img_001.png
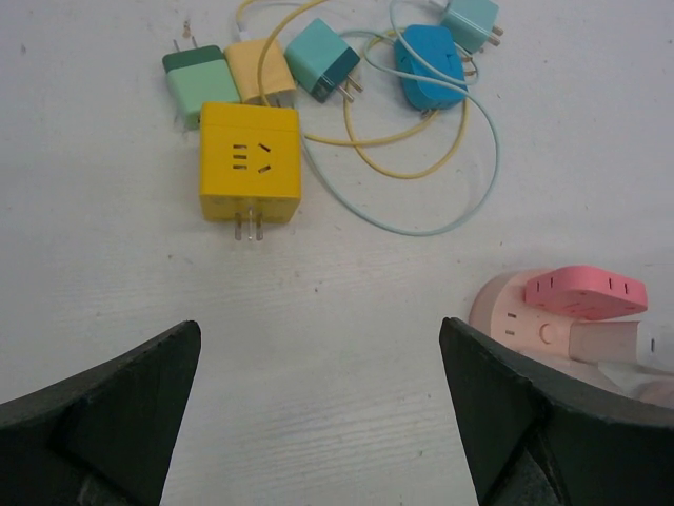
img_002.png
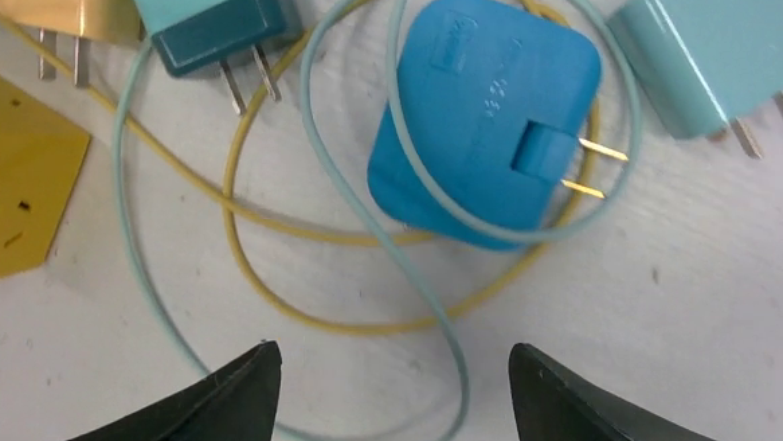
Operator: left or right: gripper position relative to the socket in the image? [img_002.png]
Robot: Right
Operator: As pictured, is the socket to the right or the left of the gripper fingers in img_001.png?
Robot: Right
